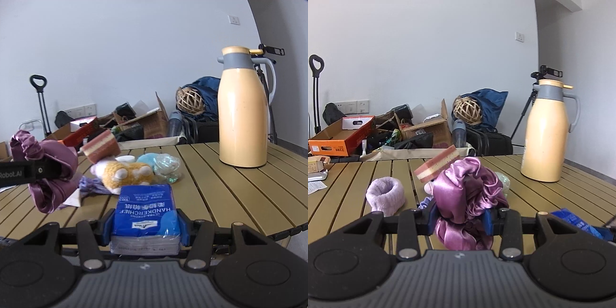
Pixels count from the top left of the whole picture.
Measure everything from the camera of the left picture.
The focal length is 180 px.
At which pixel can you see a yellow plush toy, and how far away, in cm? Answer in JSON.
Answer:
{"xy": [124, 175], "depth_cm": 31.8}

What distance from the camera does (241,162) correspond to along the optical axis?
1.340 ft

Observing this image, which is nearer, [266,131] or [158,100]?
[266,131]

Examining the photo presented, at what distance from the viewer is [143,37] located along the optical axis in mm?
1108

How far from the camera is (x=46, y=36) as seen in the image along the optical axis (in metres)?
1.04

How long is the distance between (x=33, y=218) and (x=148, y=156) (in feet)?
1.06

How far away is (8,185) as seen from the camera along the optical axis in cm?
10.4

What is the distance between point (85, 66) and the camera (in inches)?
45.37

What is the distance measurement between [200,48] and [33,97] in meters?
1.40

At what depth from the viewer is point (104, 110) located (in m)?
1.24

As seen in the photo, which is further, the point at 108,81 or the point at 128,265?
the point at 108,81

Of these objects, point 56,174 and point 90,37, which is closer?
point 56,174

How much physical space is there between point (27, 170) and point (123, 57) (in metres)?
1.26

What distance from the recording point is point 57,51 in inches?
43.14

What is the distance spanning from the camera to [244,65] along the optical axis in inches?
14.23

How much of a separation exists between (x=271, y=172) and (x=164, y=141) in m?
0.47

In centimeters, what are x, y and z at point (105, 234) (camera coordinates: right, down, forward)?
(-2.9, 4.7, 9.3)

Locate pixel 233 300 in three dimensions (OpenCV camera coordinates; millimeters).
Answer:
(24, 41, 34)

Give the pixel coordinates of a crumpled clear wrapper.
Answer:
(167, 165)
